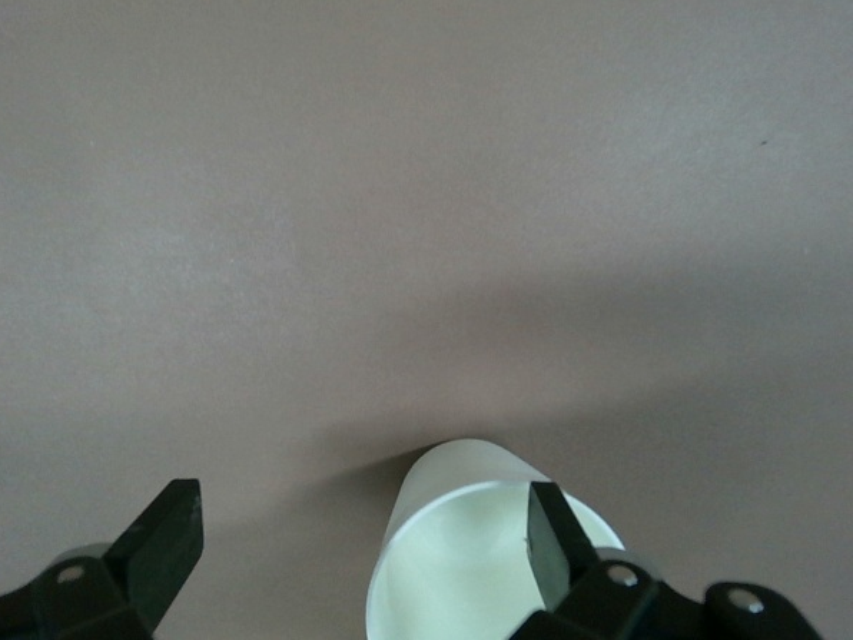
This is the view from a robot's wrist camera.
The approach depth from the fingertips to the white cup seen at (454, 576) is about 59 mm.
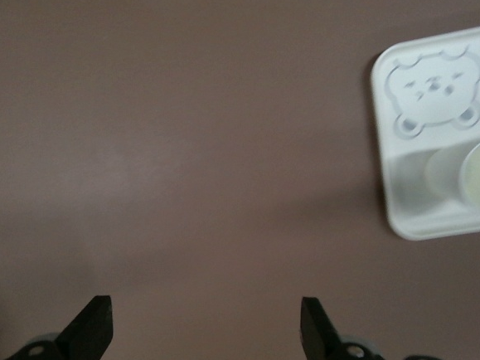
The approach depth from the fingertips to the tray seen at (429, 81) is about 210 mm.
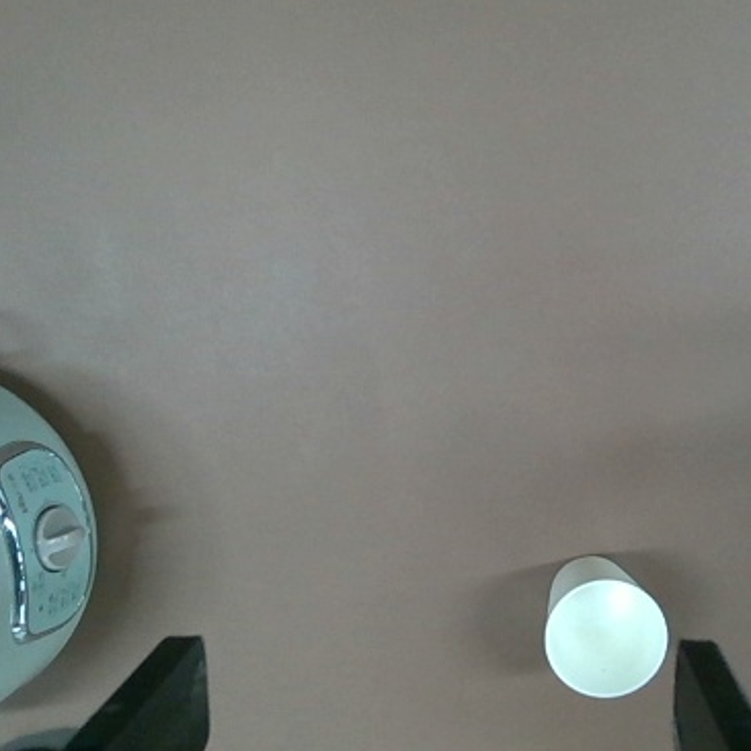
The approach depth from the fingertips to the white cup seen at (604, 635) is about 332 mm.
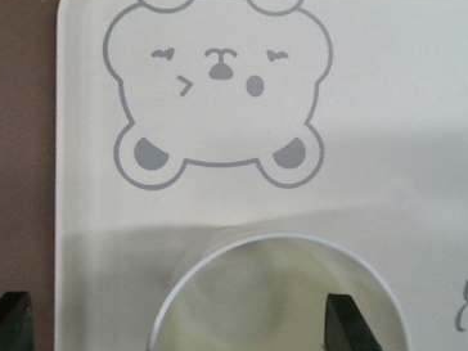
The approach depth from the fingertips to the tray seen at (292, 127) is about 67 mm.
